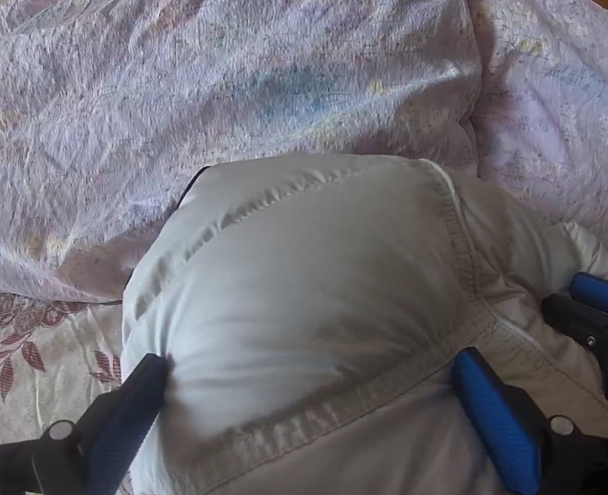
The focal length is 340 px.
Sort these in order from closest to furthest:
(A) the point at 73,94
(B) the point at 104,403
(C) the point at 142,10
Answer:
(B) the point at 104,403 < (C) the point at 142,10 < (A) the point at 73,94

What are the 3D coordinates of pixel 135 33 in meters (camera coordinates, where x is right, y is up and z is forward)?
(-0.125, 0.159, 0.191)

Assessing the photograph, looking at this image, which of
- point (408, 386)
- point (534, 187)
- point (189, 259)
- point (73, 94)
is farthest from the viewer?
point (534, 187)

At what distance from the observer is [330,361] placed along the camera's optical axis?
0.090m

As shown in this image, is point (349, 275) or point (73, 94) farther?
point (73, 94)

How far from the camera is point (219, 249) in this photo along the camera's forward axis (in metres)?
0.113

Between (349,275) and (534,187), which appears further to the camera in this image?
(534,187)

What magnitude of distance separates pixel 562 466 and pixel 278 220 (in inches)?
4.36

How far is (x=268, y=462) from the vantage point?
2.97 inches

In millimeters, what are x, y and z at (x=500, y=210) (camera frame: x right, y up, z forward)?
(96, 19, 145)

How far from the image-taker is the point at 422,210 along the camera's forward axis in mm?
127

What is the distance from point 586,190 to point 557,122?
6.6cm

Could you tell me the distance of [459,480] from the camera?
0.071 metres

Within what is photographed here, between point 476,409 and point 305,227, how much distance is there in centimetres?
8.1

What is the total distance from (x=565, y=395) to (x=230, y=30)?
0.270m

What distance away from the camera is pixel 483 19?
0.209 metres

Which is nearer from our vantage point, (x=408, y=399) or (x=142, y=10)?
(x=408, y=399)

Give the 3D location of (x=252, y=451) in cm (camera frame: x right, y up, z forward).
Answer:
(-1.4, -5.4, 7.8)

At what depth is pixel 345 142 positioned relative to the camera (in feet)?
0.636

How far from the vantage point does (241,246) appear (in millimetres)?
111

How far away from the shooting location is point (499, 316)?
118mm

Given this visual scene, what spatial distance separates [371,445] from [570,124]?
0.989 feet
